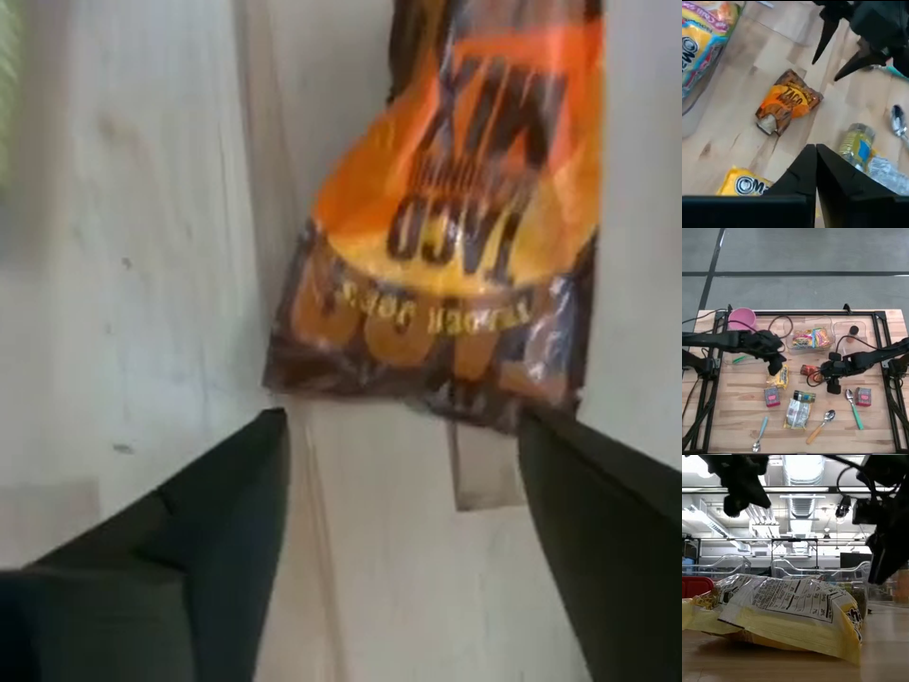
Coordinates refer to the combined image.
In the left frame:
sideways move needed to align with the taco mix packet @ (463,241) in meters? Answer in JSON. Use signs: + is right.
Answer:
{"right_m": 0.014}
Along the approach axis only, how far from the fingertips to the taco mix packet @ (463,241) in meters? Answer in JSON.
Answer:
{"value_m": 0.051}
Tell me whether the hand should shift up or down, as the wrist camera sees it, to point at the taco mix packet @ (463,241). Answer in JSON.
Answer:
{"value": "up"}
